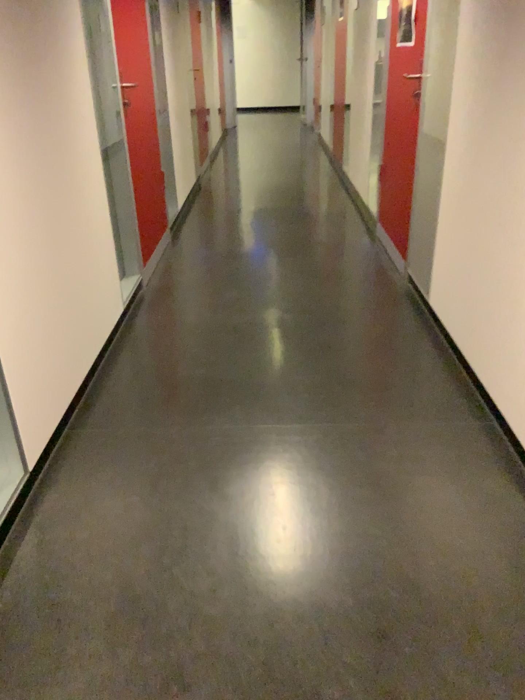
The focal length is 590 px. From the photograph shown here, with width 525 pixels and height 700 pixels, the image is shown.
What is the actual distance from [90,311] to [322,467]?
1.13 metres

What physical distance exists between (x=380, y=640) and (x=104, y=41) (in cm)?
283

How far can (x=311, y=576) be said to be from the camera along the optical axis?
4.84ft

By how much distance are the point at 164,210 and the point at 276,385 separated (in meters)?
2.17

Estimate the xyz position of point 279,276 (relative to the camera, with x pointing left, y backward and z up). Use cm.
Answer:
(-10, -348, 39)

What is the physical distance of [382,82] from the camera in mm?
3863

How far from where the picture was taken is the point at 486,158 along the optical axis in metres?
2.03

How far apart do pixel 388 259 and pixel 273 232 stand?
1.08m

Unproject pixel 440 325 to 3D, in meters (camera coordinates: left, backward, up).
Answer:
(-0.80, -2.60, 0.08)

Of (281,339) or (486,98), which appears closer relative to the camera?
(486,98)

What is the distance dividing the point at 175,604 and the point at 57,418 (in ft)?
2.69

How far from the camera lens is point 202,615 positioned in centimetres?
139

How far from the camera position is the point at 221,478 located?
1.83m

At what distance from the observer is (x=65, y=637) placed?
1.35 meters

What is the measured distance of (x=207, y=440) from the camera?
6.62 ft

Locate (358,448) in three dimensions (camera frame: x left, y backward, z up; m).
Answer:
(-0.32, -1.94, -0.35)

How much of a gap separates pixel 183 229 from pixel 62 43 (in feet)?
7.70

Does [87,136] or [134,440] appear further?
[87,136]

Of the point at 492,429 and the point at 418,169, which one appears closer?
the point at 492,429

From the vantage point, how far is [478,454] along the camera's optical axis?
1894mm

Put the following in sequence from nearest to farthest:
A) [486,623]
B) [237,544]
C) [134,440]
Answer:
[486,623] → [237,544] → [134,440]

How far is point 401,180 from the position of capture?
331 centimetres

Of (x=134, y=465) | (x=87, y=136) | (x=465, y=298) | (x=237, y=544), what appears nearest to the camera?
(x=237, y=544)
